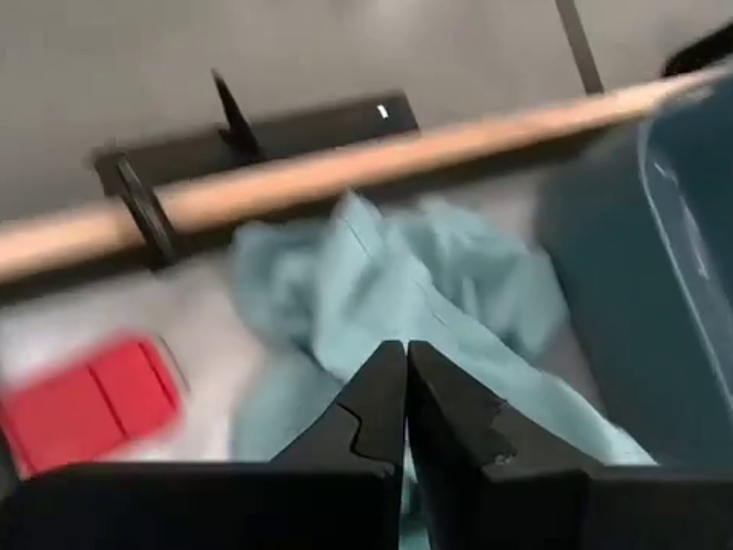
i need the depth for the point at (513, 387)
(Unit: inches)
11.2 in

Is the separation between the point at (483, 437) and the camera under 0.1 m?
Yes

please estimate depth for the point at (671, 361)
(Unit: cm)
29.5 cm

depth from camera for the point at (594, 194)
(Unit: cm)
30.6 cm

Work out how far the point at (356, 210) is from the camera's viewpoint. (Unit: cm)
29.0 cm

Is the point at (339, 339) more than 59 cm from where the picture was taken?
No

